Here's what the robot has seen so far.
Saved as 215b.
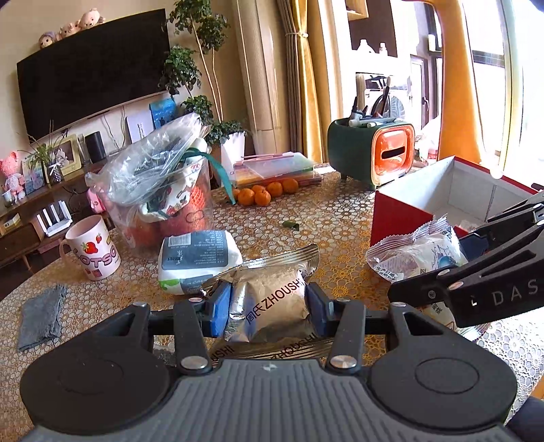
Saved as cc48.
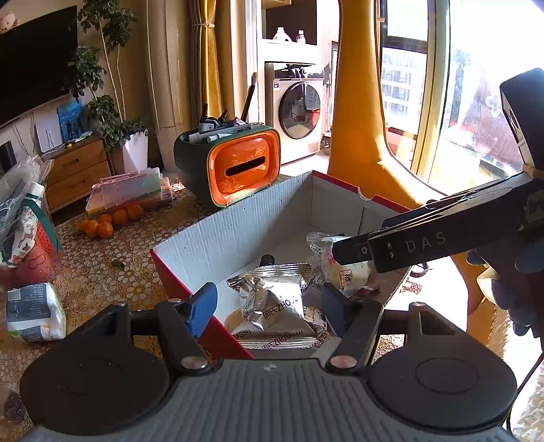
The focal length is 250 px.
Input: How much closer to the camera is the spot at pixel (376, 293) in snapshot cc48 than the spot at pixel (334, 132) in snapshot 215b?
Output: 22.8 cm
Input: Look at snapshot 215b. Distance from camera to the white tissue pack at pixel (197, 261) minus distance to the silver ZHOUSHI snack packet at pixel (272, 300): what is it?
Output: ~19.1 cm
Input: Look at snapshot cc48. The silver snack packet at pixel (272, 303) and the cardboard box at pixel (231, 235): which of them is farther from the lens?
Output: the cardboard box
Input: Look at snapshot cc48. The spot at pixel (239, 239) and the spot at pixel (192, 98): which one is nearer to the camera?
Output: the spot at pixel (239, 239)
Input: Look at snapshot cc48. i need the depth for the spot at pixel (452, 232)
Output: ~9.7 cm
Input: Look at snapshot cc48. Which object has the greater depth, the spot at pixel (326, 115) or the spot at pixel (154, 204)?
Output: the spot at pixel (326, 115)
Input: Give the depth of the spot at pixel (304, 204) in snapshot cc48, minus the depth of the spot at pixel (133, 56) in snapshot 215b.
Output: -85.9 cm
